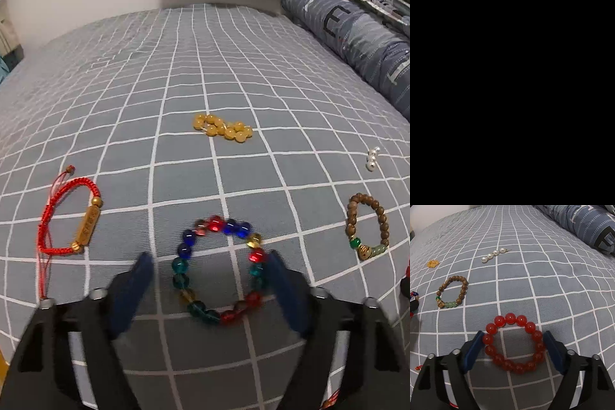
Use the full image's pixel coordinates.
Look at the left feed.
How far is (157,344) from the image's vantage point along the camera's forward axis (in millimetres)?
91

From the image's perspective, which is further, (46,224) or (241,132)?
(241,132)

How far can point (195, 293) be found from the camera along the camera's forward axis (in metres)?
0.11

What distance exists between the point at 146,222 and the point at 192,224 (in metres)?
0.03

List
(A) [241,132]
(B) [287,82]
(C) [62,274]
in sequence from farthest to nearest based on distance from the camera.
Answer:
(B) [287,82]
(A) [241,132]
(C) [62,274]

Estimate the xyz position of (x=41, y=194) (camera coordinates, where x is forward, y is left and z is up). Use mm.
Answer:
(138, 154, 11)

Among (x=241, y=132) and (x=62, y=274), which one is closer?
(x=62, y=274)

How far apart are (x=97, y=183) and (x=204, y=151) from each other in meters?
0.09

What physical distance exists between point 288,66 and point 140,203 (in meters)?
0.40

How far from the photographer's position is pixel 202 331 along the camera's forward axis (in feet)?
0.31

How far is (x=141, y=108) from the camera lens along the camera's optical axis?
0.647 feet

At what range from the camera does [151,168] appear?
14.9 centimetres

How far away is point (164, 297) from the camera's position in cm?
10.4

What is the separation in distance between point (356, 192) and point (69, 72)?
1.971 ft

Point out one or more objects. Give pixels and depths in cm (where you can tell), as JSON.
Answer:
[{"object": "bed", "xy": [178, 93], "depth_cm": 21.4}, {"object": "multicolour glass-bead bracelet", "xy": [217, 269]}]

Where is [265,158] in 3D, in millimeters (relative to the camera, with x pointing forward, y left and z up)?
(157, -51, 39)

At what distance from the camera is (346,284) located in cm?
10.6

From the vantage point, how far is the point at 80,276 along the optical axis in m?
0.11
